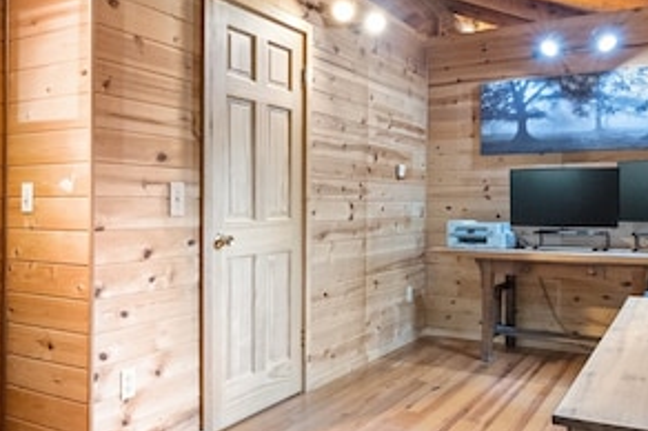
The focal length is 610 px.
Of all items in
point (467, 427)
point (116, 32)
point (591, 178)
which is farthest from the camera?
point (591, 178)

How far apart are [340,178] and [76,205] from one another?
6.53ft

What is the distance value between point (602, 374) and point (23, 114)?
239cm

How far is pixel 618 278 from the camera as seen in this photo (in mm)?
4487

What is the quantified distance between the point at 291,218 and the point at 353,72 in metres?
1.24

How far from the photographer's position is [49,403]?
8.27 feet

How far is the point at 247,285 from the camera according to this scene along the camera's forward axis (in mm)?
3289

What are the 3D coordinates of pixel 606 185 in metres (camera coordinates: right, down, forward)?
(2.01, -0.22, 4.33)

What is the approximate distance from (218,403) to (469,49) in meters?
3.50

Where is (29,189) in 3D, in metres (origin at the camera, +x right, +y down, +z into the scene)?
(-1.22, -0.11, 2.58)

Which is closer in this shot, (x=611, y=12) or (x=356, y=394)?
(x=356, y=394)

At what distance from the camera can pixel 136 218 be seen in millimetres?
2612

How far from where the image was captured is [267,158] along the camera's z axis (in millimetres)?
3430

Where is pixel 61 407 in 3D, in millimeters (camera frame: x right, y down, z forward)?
(-1050, 765, 2479)

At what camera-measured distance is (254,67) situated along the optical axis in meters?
3.33

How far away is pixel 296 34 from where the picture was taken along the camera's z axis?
367 centimetres

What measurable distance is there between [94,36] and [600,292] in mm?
3866

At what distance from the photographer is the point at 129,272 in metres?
2.58

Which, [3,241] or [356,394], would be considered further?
[356,394]

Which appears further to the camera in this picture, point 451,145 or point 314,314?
point 451,145

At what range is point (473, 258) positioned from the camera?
4.58 meters

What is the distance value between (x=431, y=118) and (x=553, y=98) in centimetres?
101

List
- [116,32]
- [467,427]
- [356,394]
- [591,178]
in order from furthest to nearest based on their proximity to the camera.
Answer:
[591,178] → [356,394] → [467,427] → [116,32]
